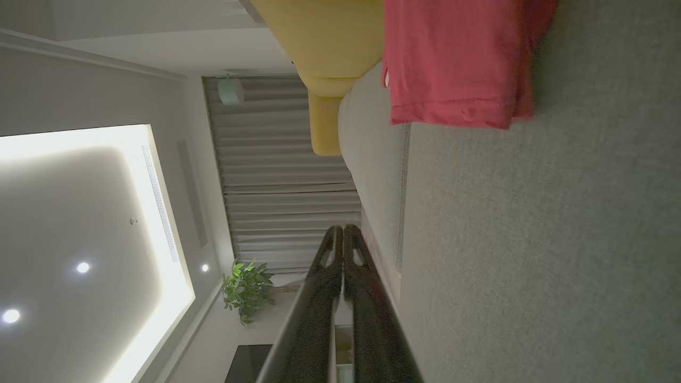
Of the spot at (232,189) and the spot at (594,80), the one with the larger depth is the spot at (232,189).
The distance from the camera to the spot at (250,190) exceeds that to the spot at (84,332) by 1.81 m.
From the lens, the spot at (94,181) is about 2.21 m away.
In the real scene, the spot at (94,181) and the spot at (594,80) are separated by 3.09 m, point to point.
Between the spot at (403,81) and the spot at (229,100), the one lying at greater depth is the spot at (229,100).
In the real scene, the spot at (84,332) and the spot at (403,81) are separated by 3.03 m, point to point.
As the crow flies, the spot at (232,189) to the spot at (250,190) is 0.26 m.
